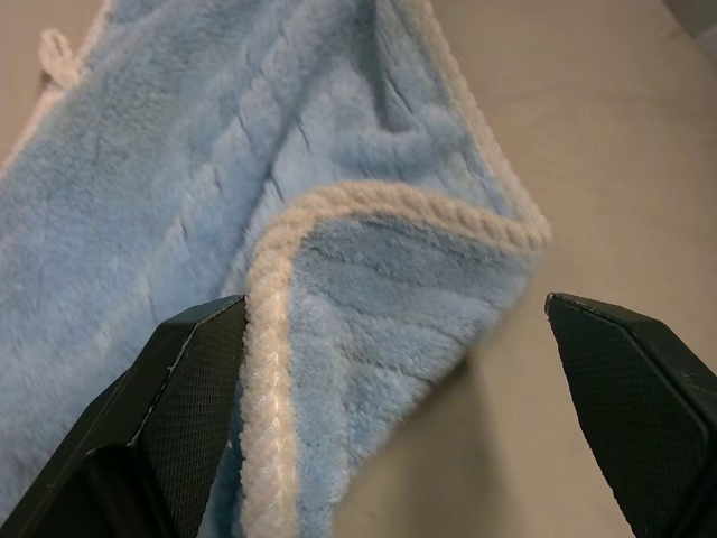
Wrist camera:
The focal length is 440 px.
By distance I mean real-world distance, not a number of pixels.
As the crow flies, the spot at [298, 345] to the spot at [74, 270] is seven centimetres.
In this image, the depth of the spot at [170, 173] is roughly fourteen centimetres.
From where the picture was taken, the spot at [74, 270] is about thirteen centimetres away.
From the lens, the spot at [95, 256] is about thirteen centimetres away.
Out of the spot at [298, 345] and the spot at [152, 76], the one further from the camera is the spot at [152, 76].
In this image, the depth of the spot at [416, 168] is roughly thirteen centimetres.
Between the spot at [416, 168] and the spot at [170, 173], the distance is eight centimetres.
